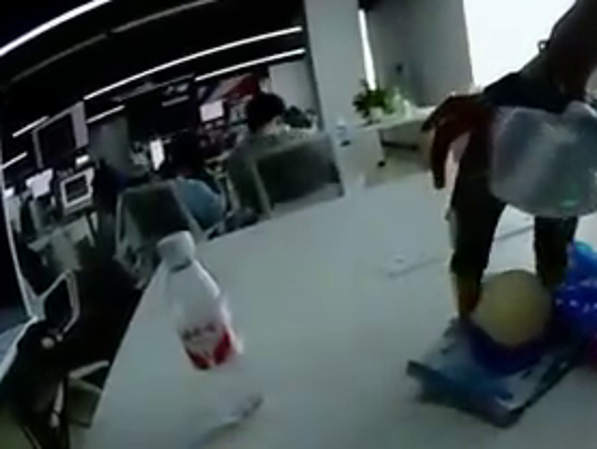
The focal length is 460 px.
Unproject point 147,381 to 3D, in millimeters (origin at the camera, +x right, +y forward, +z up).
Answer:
(-216, 562, -189)

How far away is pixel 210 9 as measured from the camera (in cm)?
551.3

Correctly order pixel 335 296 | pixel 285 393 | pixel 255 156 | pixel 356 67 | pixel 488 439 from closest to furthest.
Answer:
pixel 488 439
pixel 285 393
pixel 335 296
pixel 255 156
pixel 356 67

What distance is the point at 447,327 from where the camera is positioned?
451 millimetres

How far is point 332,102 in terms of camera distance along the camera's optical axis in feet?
18.767

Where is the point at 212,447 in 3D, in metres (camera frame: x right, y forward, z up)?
(-0.097, 0.390, -0.196)

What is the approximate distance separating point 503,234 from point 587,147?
17.36 inches

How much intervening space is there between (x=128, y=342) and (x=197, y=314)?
402mm

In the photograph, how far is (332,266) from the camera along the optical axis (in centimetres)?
73.2

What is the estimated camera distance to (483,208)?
318mm

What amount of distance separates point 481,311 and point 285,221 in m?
0.826

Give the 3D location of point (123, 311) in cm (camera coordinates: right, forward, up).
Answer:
(-109.5, 258.5, -46.2)

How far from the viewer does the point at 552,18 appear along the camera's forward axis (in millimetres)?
3091

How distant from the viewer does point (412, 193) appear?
105.6cm

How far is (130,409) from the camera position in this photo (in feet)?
1.662

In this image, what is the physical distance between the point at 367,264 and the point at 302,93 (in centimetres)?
614.9

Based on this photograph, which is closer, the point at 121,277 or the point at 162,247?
the point at 162,247

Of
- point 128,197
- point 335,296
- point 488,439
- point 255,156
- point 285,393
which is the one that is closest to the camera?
point 488,439

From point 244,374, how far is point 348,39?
5.761m

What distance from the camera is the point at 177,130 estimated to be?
345.7cm

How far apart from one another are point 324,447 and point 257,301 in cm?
36.3

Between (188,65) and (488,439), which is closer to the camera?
(488,439)
